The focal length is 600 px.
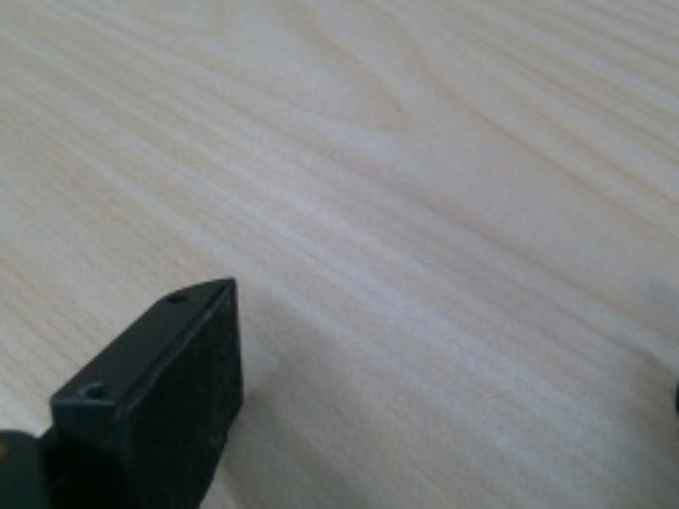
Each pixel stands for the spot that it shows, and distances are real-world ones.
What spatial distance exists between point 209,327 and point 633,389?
0.247 feet

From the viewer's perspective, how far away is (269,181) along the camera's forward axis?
5.18 inches

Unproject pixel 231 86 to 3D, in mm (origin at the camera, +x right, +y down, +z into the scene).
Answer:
(-25, -40, 147)

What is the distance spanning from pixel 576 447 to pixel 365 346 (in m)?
0.041

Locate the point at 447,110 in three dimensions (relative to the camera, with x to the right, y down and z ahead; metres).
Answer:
(0.025, -0.033, 0.138)

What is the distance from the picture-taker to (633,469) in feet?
0.310

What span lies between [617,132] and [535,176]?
0.079 feet

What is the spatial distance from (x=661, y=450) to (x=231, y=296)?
76 mm

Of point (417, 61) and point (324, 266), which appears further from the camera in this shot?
point (417, 61)

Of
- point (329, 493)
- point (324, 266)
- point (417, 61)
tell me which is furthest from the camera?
point (417, 61)

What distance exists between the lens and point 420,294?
0.376 feet

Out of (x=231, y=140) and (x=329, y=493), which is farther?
(x=231, y=140)

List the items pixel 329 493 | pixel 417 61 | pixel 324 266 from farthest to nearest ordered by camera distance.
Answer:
pixel 417 61 → pixel 324 266 → pixel 329 493

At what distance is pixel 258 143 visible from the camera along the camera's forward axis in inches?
5.40

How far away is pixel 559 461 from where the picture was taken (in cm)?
9.6

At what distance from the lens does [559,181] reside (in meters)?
0.125

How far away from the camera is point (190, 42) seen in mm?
156

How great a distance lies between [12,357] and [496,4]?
13.9 centimetres

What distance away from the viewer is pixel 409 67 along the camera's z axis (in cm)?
14.6

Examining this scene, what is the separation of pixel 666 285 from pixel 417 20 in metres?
0.091

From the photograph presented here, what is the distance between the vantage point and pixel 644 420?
9.8 cm

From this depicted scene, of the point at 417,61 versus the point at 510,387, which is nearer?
the point at 510,387

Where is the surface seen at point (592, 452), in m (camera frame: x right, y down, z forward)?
(0.043, 0.034, 0.096)
